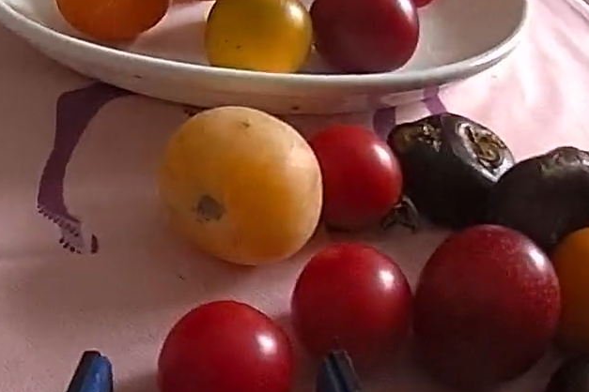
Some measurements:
**Question:** Would pushing the dark red plum toward the red tomato at pixel (x=226, y=370) send it rightward in this image? Return JSON.
**Answer:** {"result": "no"}

**Question:** Rotate this picture by 180°. Which side is the pale yellow fruit at pixel (x=240, y=183) on relative to the dark red plum, right or left? Return JSON.
**Answer:** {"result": "right"}

